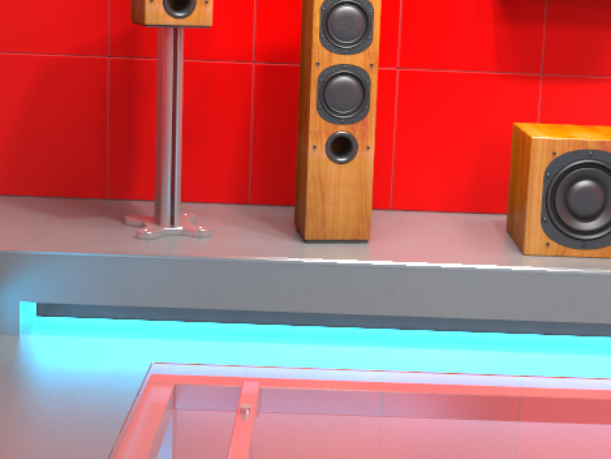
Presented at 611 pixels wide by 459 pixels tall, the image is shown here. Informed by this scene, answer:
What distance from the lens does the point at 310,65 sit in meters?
3.42

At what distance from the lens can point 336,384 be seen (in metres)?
1.05

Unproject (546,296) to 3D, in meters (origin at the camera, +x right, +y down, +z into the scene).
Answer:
(0.69, 0.19, 3.32)

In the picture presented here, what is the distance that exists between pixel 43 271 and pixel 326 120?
94cm

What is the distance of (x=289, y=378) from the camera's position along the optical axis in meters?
1.05

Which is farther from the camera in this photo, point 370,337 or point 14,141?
point 14,141

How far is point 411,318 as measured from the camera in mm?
3543

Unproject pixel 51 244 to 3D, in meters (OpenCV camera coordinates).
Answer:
(-0.74, 0.04, 3.40)

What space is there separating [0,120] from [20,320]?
95 cm

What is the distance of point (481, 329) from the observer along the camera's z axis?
3.55m

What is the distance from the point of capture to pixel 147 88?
157 inches

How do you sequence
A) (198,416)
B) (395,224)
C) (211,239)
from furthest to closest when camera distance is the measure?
(395,224) → (211,239) → (198,416)

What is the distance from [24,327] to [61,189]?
2.60 feet

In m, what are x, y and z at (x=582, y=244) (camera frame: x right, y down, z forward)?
(0.84, 0.04, 3.46)

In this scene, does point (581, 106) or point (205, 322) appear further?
point (581, 106)

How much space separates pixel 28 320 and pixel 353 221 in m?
1.01

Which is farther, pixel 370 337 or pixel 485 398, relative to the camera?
pixel 370 337

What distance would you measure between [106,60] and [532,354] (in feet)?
5.77

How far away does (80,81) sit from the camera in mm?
3998

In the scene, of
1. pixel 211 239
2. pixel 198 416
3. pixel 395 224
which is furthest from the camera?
pixel 395 224

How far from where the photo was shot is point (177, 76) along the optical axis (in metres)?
3.48

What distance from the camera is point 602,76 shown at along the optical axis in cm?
396

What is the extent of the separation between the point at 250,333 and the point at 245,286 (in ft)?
0.66
